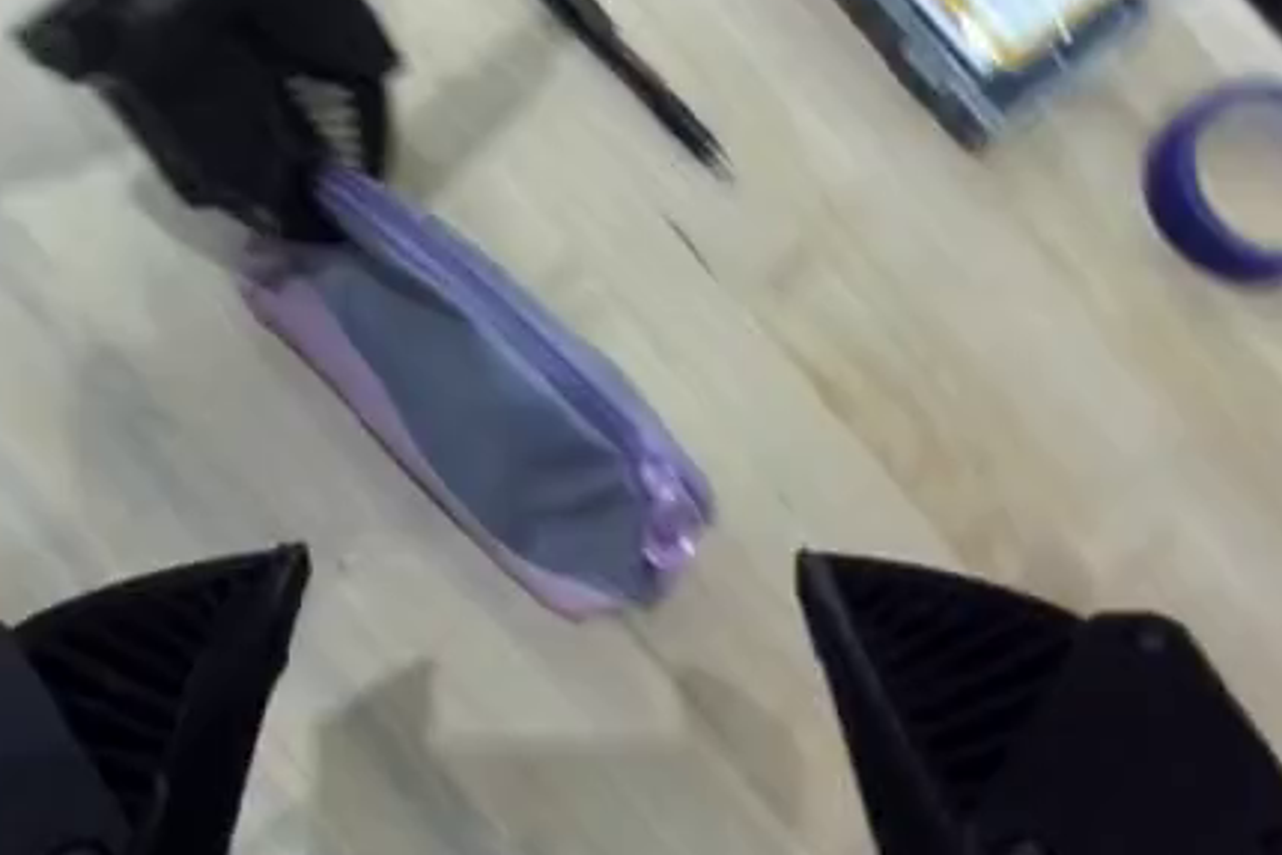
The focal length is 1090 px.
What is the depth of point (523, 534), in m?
0.422
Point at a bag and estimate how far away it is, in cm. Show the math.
Position in the image: (466, 400)
Edges: (330, 248), (672, 576)
Span in pixels = √((672 - 330)² + (576 - 248)²) = 474 px
Real span ≈ 17.9 cm
Distance = focal length · real span / span in pixels = 1090 · 17.9 / 474 = 41.2 cm
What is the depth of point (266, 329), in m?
0.471
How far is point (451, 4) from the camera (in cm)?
50.8
